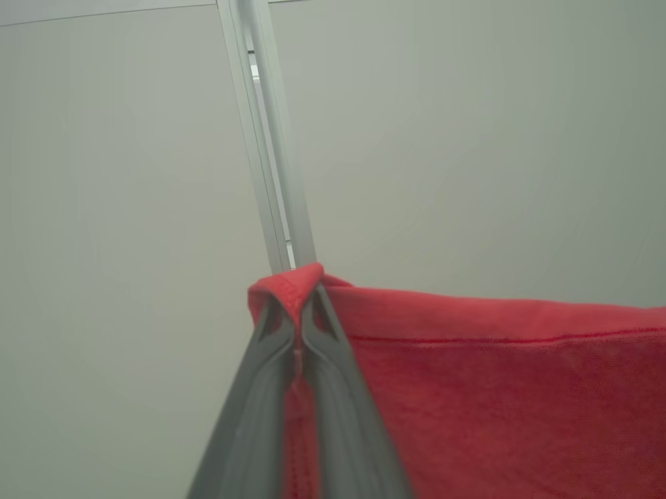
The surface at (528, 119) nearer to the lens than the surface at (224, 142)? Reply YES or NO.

NO.

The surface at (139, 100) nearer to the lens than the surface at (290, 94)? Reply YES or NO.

YES.

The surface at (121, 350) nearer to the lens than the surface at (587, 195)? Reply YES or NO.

YES.

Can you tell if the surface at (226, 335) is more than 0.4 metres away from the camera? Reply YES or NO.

YES.

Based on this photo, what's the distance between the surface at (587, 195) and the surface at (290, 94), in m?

0.567 metres.

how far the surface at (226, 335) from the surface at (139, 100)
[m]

0.368 metres.

